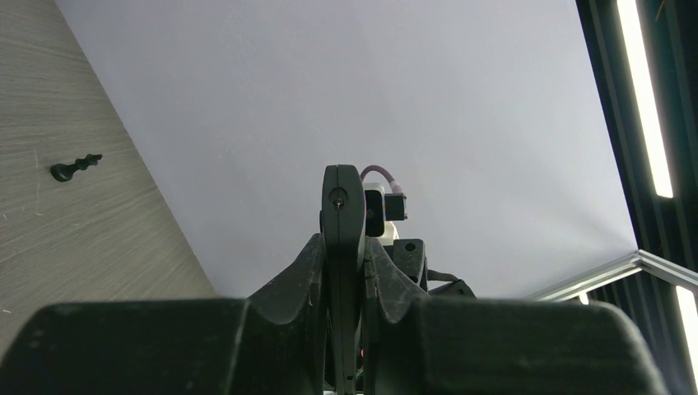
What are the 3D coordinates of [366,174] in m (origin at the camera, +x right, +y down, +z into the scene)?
(0.038, -0.051, 0.767)

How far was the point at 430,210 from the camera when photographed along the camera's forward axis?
79.2 cm

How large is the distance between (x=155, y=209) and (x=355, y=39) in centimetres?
50.8

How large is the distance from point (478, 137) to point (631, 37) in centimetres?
182.4

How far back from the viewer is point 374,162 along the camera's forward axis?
75.9cm

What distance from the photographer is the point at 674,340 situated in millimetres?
2393

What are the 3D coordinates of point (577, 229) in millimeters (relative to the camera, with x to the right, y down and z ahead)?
(535, 72, 826)

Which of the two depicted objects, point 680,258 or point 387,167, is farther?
point 680,258

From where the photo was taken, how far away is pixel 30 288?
14.97 inches

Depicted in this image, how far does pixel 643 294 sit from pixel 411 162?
8.953ft

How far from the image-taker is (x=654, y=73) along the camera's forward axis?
1.850 meters

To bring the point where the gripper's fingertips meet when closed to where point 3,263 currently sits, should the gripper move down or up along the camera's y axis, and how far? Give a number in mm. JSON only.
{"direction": "down", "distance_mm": 49}

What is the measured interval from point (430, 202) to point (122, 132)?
63.3 cm

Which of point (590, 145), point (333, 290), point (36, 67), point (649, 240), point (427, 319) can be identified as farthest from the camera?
point (649, 240)

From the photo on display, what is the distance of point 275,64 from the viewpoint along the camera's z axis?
0.698 metres

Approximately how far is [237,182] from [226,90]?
185 millimetres

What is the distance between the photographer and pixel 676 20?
1.653 m

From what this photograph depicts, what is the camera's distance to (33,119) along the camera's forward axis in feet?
1.559

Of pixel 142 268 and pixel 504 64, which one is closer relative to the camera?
pixel 142 268

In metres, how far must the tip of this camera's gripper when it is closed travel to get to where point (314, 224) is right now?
0.630

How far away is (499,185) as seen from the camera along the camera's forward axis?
2.596ft

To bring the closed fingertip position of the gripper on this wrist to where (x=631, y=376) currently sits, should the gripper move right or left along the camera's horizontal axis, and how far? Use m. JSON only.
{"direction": "right", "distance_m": 0.027}

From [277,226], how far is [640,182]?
2.409m

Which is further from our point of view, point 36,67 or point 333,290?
point 36,67

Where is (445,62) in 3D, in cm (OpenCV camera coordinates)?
(19.8, -28.0, 72.6)

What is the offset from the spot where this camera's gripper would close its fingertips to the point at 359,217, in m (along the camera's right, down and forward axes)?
(0.006, -0.013, -0.041)

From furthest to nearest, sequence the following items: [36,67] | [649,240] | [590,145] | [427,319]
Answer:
[649,240] → [590,145] → [36,67] → [427,319]
